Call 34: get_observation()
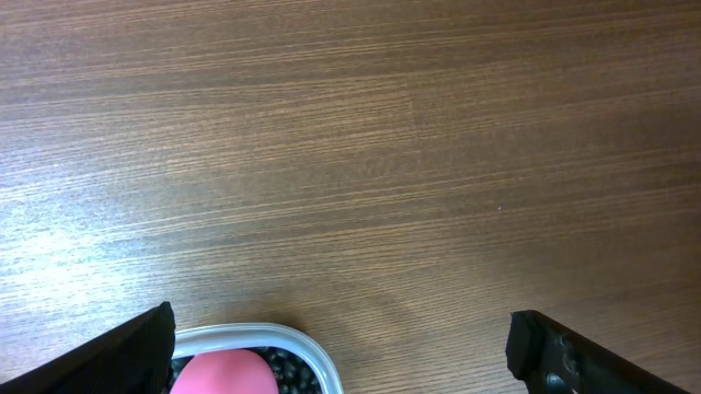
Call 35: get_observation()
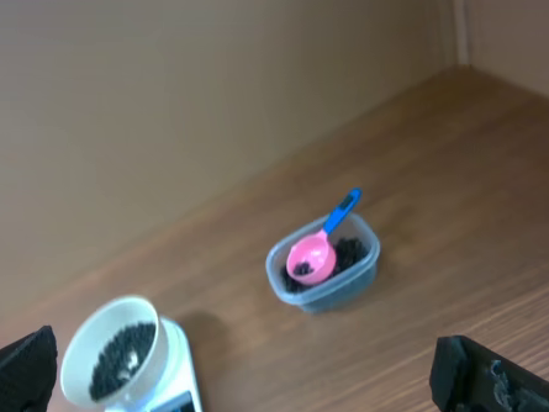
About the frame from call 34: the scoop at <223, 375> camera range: 20.0cm
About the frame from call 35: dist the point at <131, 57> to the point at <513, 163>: 65.5cm
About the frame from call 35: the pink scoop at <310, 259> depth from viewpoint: 61.8cm
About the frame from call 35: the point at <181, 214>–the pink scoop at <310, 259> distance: 38.4cm
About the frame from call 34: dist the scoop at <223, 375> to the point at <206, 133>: 17.3cm
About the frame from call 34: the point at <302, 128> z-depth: 27.8cm
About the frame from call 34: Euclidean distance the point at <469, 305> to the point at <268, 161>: 19.1cm
